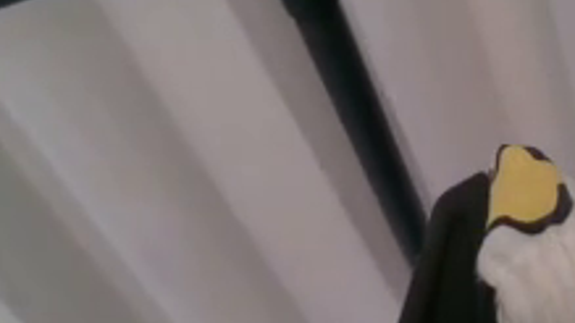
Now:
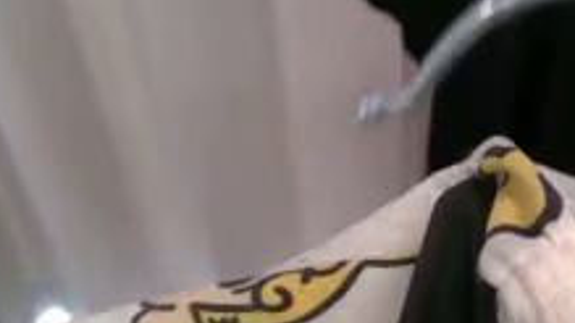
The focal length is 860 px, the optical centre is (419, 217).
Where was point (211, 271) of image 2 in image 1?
out of view
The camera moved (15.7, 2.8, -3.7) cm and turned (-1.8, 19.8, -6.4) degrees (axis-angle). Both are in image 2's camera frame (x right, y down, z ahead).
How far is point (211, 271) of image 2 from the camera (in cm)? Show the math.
Match in image 1: out of view, so can't triangulate
Depth ~ 134.2 cm
